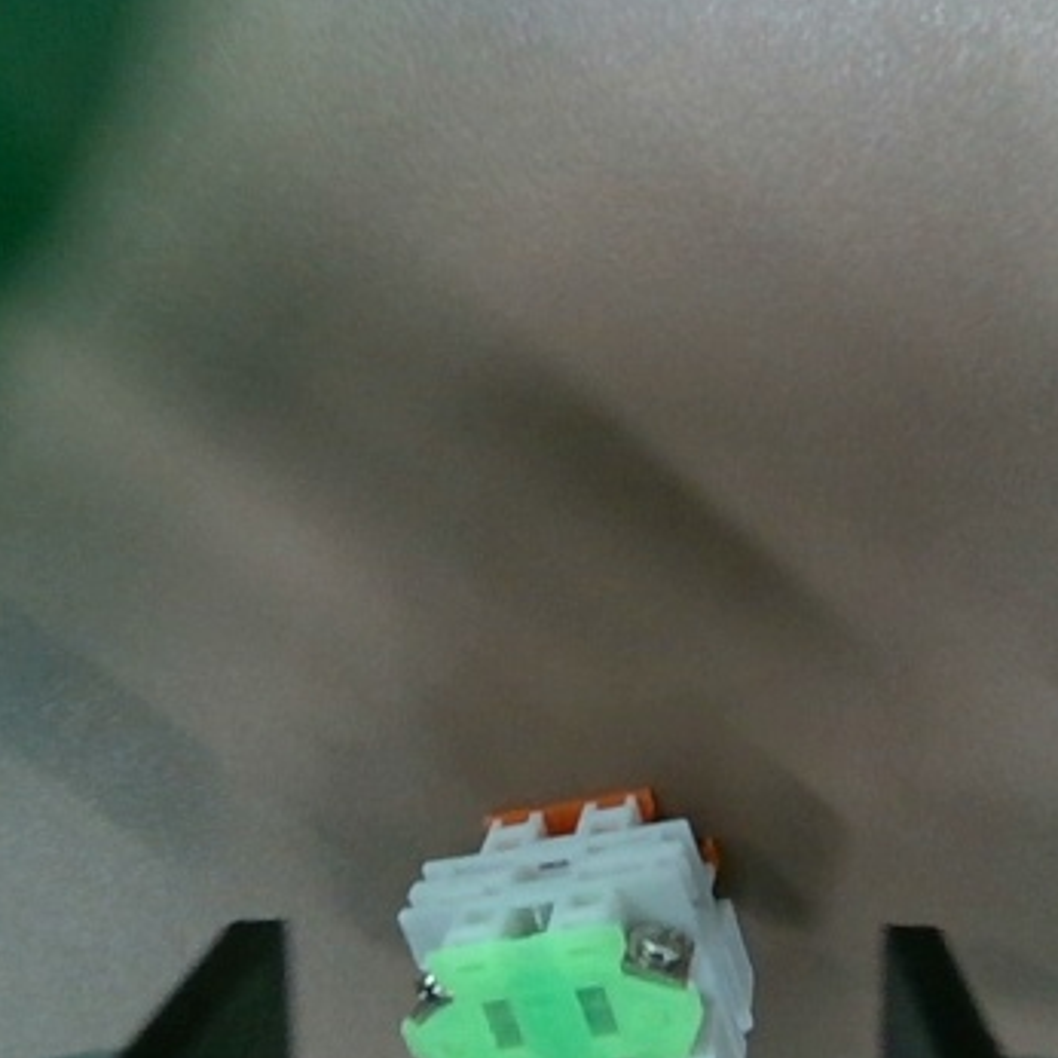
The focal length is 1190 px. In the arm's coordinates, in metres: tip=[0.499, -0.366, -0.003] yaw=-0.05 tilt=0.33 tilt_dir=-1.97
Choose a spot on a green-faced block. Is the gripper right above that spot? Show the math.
Green-faced block: pixel (573, 1050)
Going straight down, the gripper lands at: (586, 965)
Gap right in the picture ≈ 0.002 m
Gap up in the picture ≈ 0.002 m
Picture right, in the arm's axes = (cos(yaw), sin(yaw)) = (cos(-0.05), sin(-0.05)) = (0.999, -0.050)
Picture up, in the arm's axes = (-sin(yaw), cos(yaw)) = (0.050, 0.999)
Move = gap right * picture right + gap up * picture up = 0.002 * (0.999, -0.050) + 0.002 * (0.050, 0.999) = (0.002, 0.002) m
Target = tip + move = (0.499, -0.366) + (0.002, 0.002) = (0.501, -0.364) m
Distance to move = sqrt(0.002^2 + 0.002^2) = 0.003 m
Lined up (within 0.02 m)? 0.003 < 0.02, so yes
